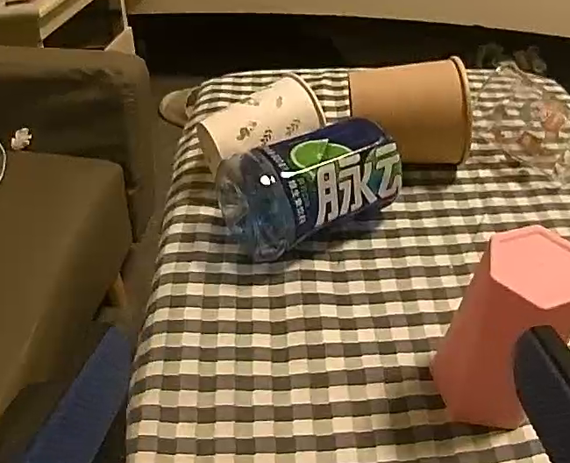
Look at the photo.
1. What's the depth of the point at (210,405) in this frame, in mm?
Looks like 278 mm.
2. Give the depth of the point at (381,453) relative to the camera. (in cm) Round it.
About 25 cm from the camera.
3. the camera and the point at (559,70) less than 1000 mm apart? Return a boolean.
false
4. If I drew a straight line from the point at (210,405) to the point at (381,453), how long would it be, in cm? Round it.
I'd say 9 cm.
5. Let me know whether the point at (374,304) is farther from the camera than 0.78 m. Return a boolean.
false
